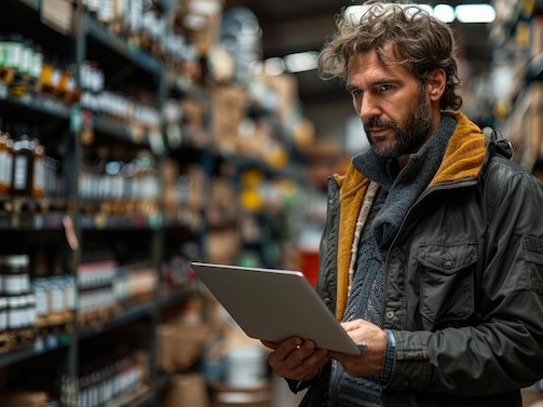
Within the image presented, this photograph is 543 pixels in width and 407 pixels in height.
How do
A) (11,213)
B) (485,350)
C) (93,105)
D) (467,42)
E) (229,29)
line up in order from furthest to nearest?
(467,42)
(229,29)
(93,105)
(11,213)
(485,350)

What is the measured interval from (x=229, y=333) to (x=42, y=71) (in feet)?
13.2

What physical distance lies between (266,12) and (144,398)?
9.83 m

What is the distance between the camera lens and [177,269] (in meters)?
5.21

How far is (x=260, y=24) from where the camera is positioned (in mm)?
13191

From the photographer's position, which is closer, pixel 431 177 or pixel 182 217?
pixel 431 177

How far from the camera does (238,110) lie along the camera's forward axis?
6.71 m

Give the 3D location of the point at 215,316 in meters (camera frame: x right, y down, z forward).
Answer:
(-0.49, 0.99, 6.19)

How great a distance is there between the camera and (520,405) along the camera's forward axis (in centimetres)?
181

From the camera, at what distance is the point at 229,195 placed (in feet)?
21.8

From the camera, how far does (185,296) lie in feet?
17.6

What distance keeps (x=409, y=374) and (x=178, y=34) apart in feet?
13.3

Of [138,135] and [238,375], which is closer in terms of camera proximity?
[138,135]

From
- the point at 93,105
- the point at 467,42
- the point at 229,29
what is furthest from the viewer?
the point at 467,42

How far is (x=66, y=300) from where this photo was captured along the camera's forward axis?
3.19 meters

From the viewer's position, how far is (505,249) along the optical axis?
5.54 feet

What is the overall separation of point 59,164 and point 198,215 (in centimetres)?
225

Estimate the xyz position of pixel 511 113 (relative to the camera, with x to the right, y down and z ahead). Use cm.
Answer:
(206, -77, 601)

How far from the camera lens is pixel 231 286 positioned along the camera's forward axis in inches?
69.7

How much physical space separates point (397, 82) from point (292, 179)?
966 cm

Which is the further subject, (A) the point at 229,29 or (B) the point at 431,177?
(A) the point at 229,29

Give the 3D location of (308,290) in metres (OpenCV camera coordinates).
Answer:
(0.08, 0.19, 1.55)

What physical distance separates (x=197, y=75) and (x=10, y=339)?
338 cm
